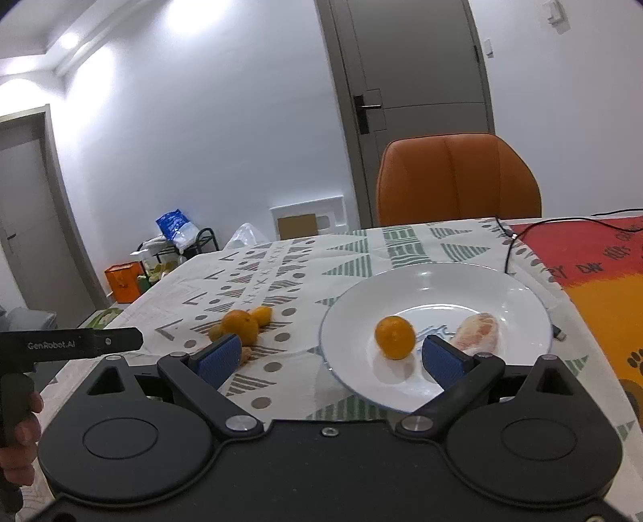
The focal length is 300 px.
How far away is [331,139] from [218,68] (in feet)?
2.906

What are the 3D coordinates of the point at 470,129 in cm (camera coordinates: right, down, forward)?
(81.3, -78.6, 147.8)

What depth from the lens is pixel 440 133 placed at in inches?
59.84

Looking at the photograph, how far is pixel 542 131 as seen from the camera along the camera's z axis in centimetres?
94.2

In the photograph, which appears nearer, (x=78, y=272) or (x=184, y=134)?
(x=184, y=134)

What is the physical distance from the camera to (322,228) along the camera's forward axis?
184.2 cm

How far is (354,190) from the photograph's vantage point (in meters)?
1.742

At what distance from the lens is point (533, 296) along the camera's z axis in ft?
0.774

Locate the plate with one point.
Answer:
[438,277]

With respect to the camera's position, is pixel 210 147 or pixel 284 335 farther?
pixel 210 147

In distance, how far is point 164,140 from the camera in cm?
173.8

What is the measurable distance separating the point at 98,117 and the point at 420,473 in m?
2.808

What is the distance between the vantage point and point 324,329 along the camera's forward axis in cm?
26.4

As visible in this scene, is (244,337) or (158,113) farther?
(158,113)

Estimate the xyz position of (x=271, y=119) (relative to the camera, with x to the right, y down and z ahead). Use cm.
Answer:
(-35.1, -87.1, 162.0)

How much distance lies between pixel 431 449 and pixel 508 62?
1.637m

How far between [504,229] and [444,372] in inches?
16.30

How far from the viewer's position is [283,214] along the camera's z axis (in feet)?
5.978
